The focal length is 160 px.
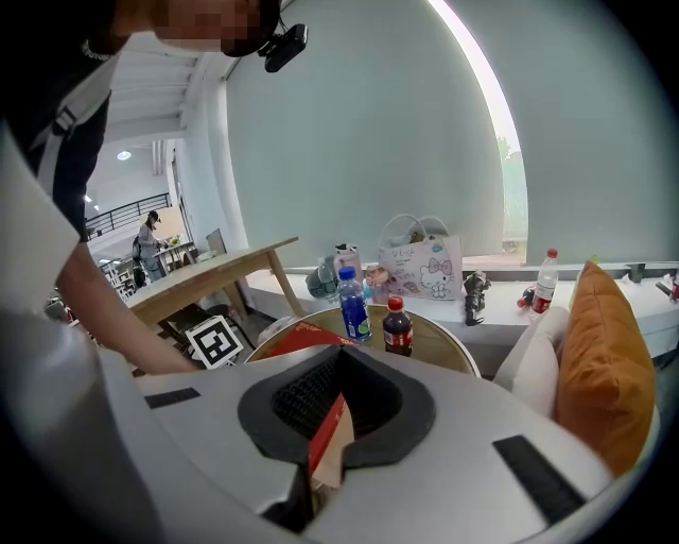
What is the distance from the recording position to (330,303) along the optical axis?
785 mm

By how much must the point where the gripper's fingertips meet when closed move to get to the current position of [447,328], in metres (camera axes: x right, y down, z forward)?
(0.370, 0.159, 0.368)

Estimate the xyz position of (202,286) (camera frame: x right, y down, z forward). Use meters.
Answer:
(-0.441, 0.061, 0.414)

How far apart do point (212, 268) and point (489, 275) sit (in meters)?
1.056

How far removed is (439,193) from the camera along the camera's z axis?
0.571 meters

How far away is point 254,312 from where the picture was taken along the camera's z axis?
159.7cm

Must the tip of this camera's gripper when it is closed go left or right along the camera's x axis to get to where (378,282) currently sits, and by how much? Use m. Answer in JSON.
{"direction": "right", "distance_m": 0.146}

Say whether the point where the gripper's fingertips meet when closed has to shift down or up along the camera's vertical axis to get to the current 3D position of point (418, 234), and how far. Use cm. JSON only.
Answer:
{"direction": "up", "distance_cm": 19.6}

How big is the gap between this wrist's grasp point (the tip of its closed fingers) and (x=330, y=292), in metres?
0.664

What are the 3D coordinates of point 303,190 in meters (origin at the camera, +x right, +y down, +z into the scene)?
(-0.219, -0.447, 0.878)

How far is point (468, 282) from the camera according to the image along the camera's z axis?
1.819 feet

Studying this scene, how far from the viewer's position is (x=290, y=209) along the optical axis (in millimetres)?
987

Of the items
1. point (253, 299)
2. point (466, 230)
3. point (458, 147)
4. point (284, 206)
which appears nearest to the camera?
point (458, 147)

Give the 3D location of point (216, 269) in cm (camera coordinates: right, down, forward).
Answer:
(-38.9, 0.7, 43.1)

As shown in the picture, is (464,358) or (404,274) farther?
(404,274)

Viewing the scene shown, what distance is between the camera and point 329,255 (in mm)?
970

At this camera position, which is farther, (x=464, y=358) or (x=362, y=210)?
(x=362, y=210)

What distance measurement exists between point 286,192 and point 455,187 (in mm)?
923

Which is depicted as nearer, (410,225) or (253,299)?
(410,225)

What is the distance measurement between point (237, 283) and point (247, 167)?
1.148m

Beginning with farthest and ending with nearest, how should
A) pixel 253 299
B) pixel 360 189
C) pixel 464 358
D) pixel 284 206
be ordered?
pixel 253 299 → pixel 284 206 → pixel 360 189 → pixel 464 358

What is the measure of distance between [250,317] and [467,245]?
1931 mm

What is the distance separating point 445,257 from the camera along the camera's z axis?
562 mm

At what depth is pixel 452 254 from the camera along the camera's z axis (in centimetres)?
56.9

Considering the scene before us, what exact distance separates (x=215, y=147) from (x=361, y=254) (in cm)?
156.0

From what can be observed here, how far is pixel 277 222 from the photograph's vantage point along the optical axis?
3.571ft

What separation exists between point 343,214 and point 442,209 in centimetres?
47.7
